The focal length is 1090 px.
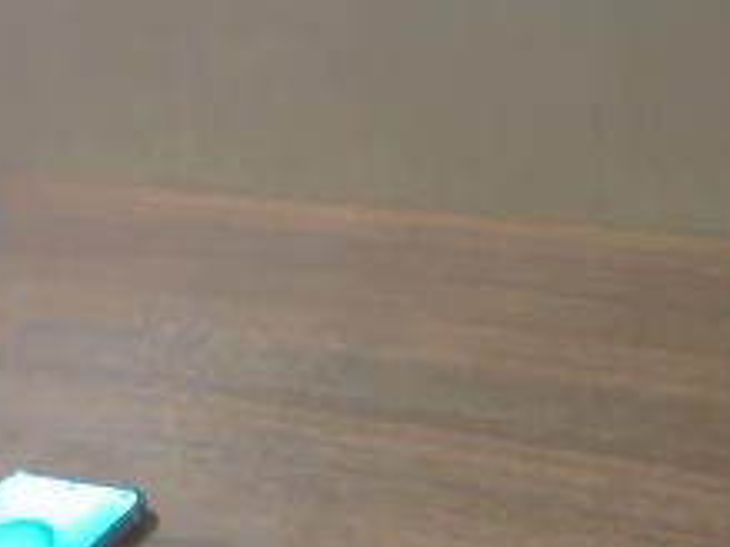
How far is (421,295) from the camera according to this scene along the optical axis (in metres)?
0.59

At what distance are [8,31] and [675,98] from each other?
18.53 inches

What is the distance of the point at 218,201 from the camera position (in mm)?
757

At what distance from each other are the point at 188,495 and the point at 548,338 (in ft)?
0.61

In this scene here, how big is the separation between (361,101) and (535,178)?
4.75 inches

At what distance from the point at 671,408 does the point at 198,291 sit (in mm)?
286

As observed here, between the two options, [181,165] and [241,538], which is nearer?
[241,538]

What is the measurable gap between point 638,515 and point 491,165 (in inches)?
12.22

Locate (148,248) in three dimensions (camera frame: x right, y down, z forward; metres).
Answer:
(-0.128, -0.015, 0.696)

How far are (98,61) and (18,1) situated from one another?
69 mm

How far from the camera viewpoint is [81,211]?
2.539 feet

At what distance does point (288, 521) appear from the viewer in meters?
0.42

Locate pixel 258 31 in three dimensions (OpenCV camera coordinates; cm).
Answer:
(-6.3, -15.2, 70.2)

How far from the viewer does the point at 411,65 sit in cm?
66.0

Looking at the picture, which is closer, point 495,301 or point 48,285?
point 495,301

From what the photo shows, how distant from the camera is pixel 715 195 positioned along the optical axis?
23.70 inches

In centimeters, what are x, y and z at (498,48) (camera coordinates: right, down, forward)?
(8.0, -13.1, 62.8)

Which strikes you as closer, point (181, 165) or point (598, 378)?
point (598, 378)

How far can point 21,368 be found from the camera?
57.2 cm

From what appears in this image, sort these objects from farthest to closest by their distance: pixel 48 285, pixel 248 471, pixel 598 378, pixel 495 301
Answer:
pixel 48 285 > pixel 495 301 > pixel 598 378 > pixel 248 471

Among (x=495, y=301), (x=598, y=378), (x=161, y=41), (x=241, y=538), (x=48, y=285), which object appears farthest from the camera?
(x=161, y=41)

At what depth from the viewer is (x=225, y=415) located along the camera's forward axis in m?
0.50

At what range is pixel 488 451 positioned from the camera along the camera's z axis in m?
0.45
